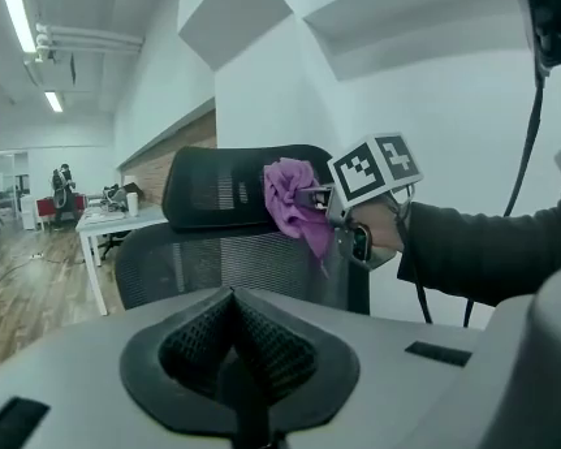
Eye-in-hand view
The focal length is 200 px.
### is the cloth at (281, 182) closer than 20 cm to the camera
no

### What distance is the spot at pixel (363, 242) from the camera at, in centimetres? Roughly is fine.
27

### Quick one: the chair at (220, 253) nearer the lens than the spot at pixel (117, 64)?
yes

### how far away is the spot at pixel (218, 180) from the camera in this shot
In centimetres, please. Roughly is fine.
34

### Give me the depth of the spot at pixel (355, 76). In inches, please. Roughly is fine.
20

